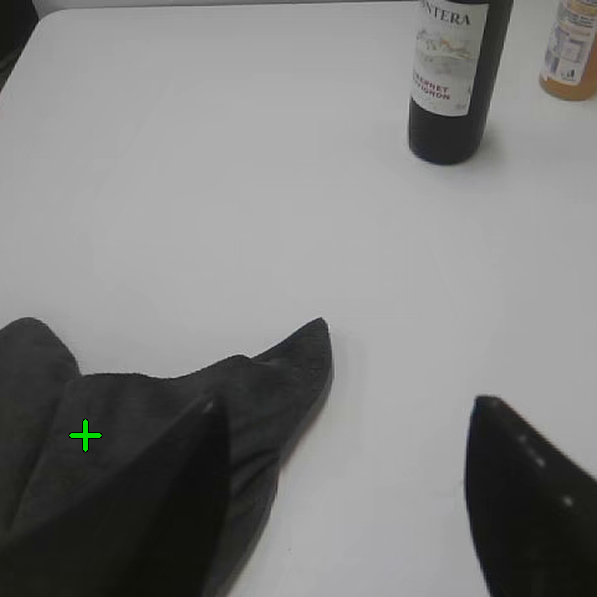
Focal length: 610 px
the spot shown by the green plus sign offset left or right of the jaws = left by 123 mm
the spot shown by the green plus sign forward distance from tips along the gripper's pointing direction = 149 mm
